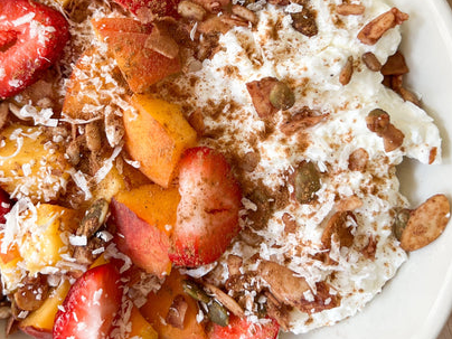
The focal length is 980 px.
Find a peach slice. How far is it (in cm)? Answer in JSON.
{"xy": [157, 137], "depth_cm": 27.7}
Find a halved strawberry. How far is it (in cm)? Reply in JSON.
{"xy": [205, 207], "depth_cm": 27.5}
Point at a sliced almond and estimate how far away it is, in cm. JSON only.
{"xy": [426, 223], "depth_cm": 28.2}
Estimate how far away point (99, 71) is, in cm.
28.4
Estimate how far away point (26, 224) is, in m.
0.284
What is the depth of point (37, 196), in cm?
28.8
